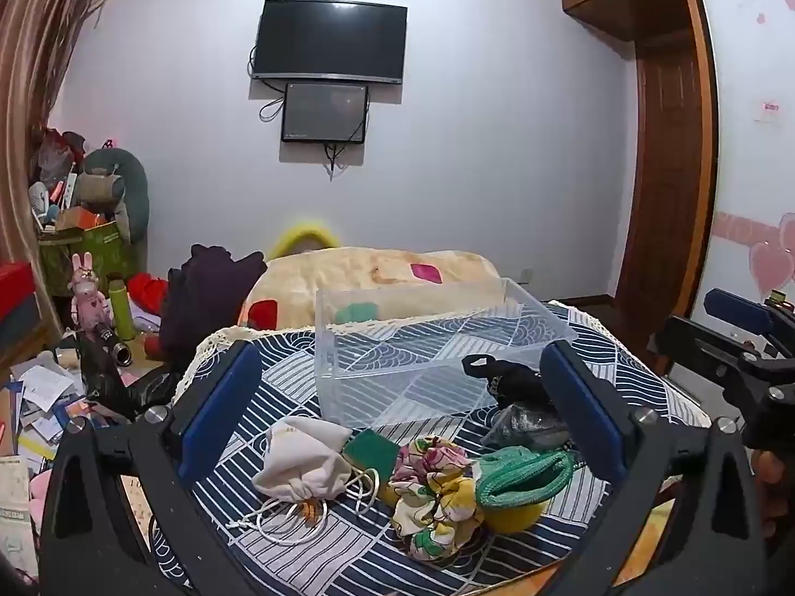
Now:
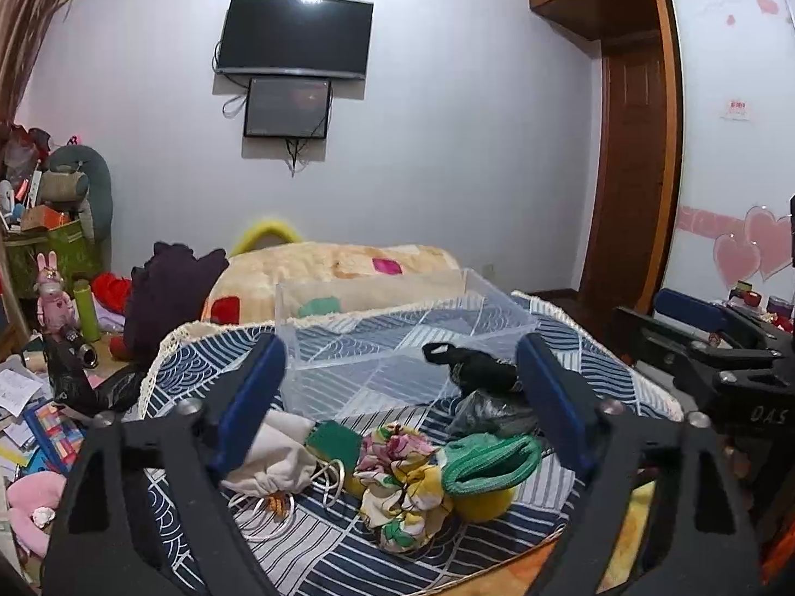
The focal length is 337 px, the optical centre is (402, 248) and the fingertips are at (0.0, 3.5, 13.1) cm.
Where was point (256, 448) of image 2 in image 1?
[291, 456]
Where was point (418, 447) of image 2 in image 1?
[454, 459]
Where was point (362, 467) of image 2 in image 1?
[397, 477]
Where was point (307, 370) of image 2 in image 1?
[345, 378]
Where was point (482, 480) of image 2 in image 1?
[515, 494]
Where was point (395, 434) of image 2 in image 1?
[432, 446]
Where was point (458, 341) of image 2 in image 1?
[497, 352]
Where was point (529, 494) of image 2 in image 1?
[558, 507]
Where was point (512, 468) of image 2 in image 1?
[544, 483]
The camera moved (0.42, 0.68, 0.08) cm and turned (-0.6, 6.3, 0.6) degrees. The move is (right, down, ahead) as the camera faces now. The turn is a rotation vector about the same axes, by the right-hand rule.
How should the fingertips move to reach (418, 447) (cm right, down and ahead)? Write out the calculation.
Match in image 1: (454, 459)
Lens distortion: too large to triangulate
Depth by eye ≈ 17.0 cm
Right of the camera ≈ 0.9 cm
Down from the camera ≈ 11.5 cm
Offset = (right, down, depth) - fingertips = (0.9, 11.5, 17.0) - (0.0, 3.5, 13.1) = (0.9, 8.0, 3.9) cm
Between the fingers? no
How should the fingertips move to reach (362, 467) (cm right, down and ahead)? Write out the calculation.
Match in image 1: (397, 477)
Lens distortion: too large to triangulate
Depth by eye ≈ 18.4 cm
Right of the camera ≈ -2.6 cm
Down from the camera ≈ 14.2 cm
Offset = (right, down, depth) - fingertips = (-2.6, 14.2, 18.4) - (0.0, 3.5, 13.1) = (-2.6, 10.7, 5.3) cm
Between the fingers? no
